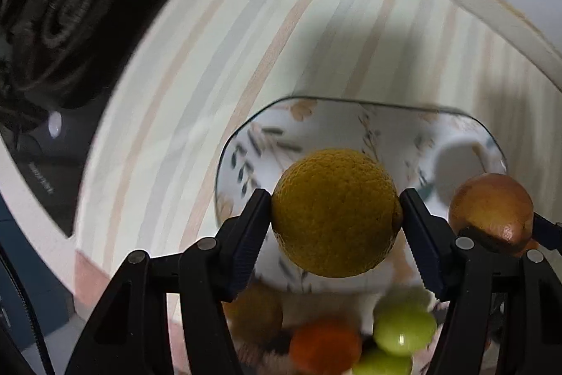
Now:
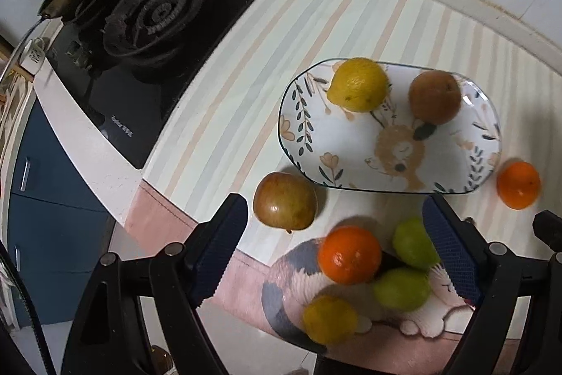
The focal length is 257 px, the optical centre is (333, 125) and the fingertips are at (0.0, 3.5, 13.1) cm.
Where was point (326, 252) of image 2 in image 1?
[300, 350]
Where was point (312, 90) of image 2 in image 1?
[260, 148]
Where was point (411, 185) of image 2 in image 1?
[397, 274]
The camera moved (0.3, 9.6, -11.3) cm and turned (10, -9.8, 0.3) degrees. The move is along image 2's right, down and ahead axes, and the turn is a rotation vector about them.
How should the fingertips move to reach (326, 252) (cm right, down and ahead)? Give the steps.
In image 1: (300, 350)
Lens distortion: too large to triangulate
Depth: about 22.9 cm
Right of the camera: about -0.7 cm
Down from the camera: about 12.4 cm
Offset = (right, down, depth) - fingertips = (-0.7, 12.4, 22.9) - (0.0, 3.5, 13.1) = (-0.7, 8.9, 9.8) cm
Would closing now pinch that exact spot? no
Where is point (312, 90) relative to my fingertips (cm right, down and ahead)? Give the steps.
In image 1: (260, 148)
Lens distortion: small
With the camera's turn undone = (260, 148) rotated by (-10, 9.8, -0.3) degrees = (305, 193)
Disparity in y = 193 - 90 = 103 px
Pixels from centre = 193 - 125 = 68 px
Depth = (focal length * move down - pixels from centre * move ahead) / disparity = (257 * 9.6 - 68 * (-11.3)) / 103 = (2467.2 - (-768.4)) / 103 = 3235.6 / 103 = 31.4 cm
Right of the camera = (x - centre x) * depth / focal length = (312 - 333) * 31.4 / 257 = -2.6 cm
Down from the camera = (y - centre y) * depth / focal length = (90 - 125) * 31.4 / 257 = -4.3 cm
Offset = (right, down, depth) - fingertips = (-2.6, -4.3, 31.4) - (0.0, 3.5, 13.1) = (-2.6, -7.8, 18.3) cm
Would closing now pinch that exact spot? no
